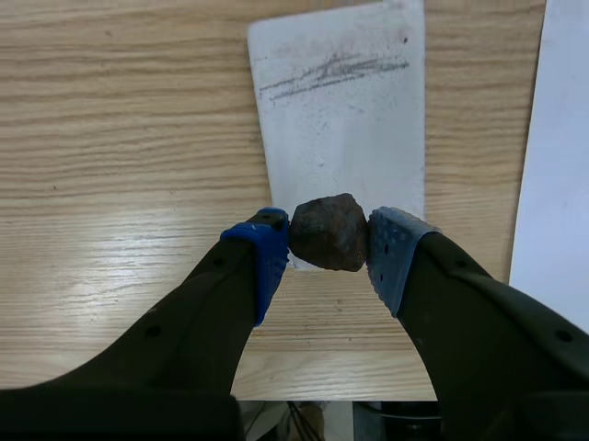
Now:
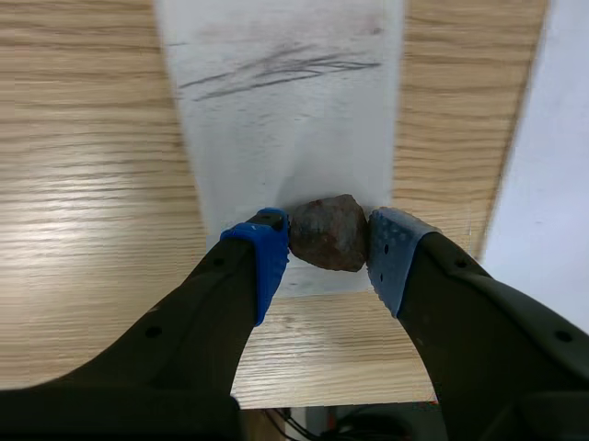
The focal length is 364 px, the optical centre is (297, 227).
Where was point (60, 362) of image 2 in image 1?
hidden
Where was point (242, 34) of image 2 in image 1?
[307, 50]
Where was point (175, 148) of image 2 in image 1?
[252, 143]
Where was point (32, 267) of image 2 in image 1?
[132, 248]
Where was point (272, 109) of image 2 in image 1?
[328, 104]
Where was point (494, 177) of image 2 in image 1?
[516, 162]
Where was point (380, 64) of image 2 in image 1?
[409, 65]
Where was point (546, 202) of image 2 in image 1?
[569, 183]
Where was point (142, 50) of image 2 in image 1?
[233, 70]
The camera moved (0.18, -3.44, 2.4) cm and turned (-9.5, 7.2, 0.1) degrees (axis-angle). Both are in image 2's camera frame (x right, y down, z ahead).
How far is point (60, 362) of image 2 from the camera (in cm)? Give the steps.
Same point in image 1: hidden, so can't triangulate
Depth by eye ≈ 17.2 cm
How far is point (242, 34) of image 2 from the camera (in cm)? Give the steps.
Same point in image 1: (307, 50)
Lens distortion: small
With the camera's turn undone = (307, 50) rotated by (9.5, -7.2, -0.1) degrees = (259, -33)
Shift in y = -33 - 34 = -67 px
Pixels from centre = -33 - 227 = -260 px
Depth = (focal length * move down - pixels from centre * move ahead) / shift = (364 * (-3.44) - (-260) * 2.4) / (-67) = (-1252.16 - (-624)) / (-67) = -628.16 / (-67) = 9.4 cm
